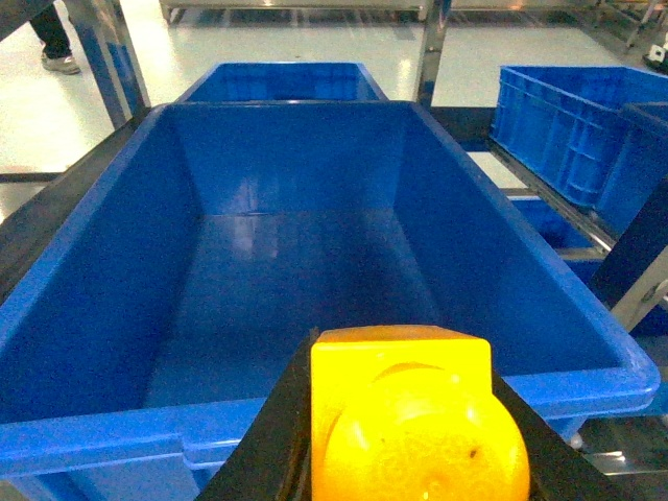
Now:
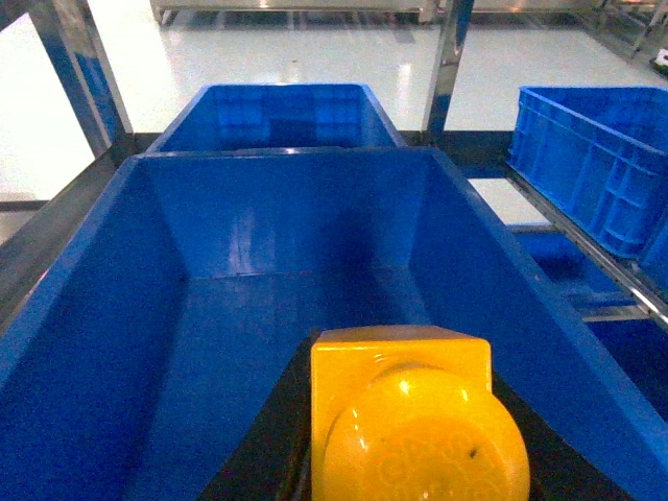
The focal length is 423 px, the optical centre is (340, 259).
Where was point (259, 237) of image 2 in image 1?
[265, 180]
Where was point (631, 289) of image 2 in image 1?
[590, 234]
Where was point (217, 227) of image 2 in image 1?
[229, 169]
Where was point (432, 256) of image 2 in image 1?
[411, 192]
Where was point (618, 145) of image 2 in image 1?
[577, 107]
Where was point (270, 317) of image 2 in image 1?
[274, 244]
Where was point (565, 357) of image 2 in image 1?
[495, 225]
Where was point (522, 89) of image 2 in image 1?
[502, 67]
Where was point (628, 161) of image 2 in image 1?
[585, 120]
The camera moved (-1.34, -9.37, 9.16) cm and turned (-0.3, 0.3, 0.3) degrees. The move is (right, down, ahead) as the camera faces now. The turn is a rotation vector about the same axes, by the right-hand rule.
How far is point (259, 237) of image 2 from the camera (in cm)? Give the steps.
Match in image 1: (265, 180)
Lens distortion: small
Corrected for the turn = (265, 180) rotated by (0.3, -0.3, -0.3) degrees = (262, 178)
Disparity in y = 178 - 237 = -59 px
Pixels from centre = 178 - 259 = -81 px
Depth = (focal length * move down - pixels from centre * move ahead) / disparity = (423 * (-9.37) - (-81) * 9.16) / (-59) = (-3963.51 - (-741.96)) / (-59) = -3221.55 / (-59) = 54.6 cm
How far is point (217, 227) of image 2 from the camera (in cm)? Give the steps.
Match in image 1: (229, 169)
Lens distortion: small
Corrected for the turn = (229, 169) rotated by (0.3, -0.3, -0.3) degrees = (226, 167)
Disparity in y = 167 - 227 = -60 px
Pixels from centre = 167 - 259 = -92 px
Depth = (focal length * move down - pixels from centre * move ahead) / disparity = (423 * (-9.37) - (-92) * 9.16) / (-60) = (-3963.51 - (-842.72)) / (-60) = -3120.79 / (-60) = 52.0 cm
